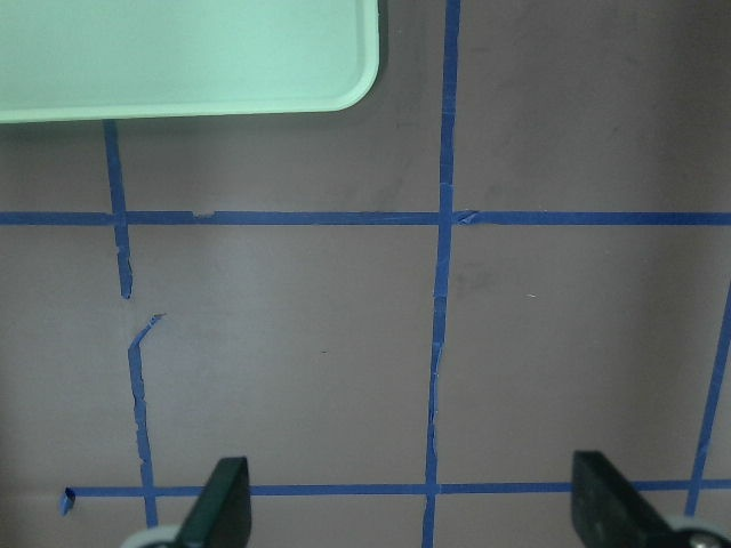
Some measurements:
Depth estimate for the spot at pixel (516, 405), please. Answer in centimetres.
44.7cm
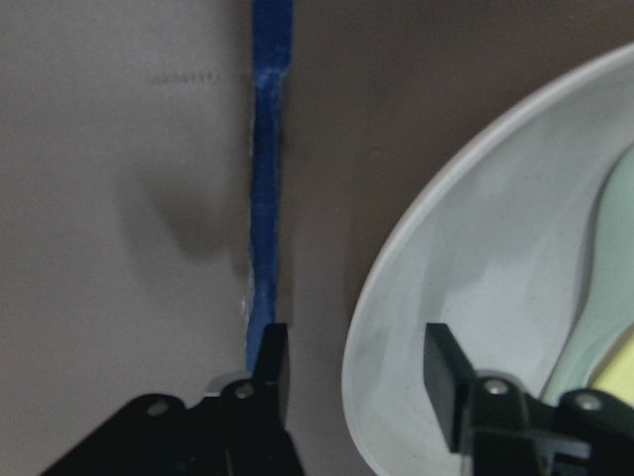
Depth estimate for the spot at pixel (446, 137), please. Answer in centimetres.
13.5cm
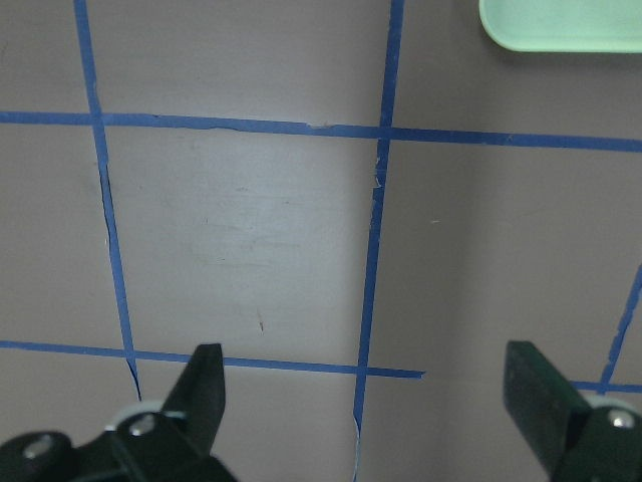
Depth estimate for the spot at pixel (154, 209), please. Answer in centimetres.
41.2cm
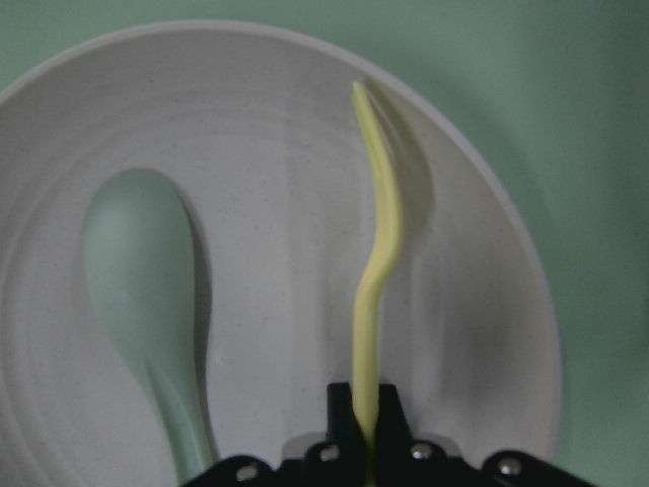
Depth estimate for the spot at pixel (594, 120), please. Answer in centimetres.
13.9cm
